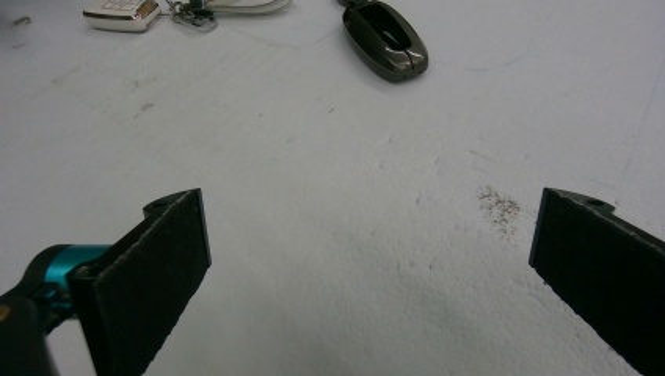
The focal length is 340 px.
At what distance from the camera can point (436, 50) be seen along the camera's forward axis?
233 millimetres

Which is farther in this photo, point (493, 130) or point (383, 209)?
point (493, 130)

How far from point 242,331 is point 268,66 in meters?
0.179

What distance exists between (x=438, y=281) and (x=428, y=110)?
0.103m

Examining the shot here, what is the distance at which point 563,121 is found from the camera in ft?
0.598

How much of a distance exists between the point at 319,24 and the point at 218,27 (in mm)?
86

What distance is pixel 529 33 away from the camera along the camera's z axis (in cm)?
23.4

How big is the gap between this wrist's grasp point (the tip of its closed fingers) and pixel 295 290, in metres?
0.053

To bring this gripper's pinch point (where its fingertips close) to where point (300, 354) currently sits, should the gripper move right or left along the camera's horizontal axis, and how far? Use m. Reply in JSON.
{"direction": "left", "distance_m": 0.021}

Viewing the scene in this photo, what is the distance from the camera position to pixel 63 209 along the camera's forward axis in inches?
7.15

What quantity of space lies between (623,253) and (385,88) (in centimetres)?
16.8

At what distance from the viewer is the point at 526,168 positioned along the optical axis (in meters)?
0.167

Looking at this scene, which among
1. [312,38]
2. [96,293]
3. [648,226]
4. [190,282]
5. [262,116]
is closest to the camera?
[96,293]

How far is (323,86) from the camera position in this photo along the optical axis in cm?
22.1

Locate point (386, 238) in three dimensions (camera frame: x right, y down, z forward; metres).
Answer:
(0.024, 0.023, 0.152)

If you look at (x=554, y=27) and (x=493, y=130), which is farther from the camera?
(x=554, y=27)

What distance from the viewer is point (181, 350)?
13.2cm

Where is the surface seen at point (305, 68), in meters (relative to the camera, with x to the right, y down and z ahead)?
(-0.019, -0.083, 0.236)

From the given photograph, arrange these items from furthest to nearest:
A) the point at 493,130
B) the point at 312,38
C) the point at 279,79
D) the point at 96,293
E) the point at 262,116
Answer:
the point at 312,38, the point at 279,79, the point at 262,116, the point at 493,130, the point at 96,293

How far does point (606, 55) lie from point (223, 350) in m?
0.270

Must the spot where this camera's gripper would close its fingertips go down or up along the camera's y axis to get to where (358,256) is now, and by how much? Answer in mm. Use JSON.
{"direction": "down", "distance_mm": 23}

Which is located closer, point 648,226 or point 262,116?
point 648,226

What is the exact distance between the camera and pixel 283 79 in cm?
23.1

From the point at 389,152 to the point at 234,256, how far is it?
94 millimetres

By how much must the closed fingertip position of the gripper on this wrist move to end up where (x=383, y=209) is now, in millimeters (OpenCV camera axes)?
(15, 4, 49)

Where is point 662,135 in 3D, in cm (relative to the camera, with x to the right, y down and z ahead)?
(16.6, -2.6, 17.0)

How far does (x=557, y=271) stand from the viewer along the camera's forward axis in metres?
0.085
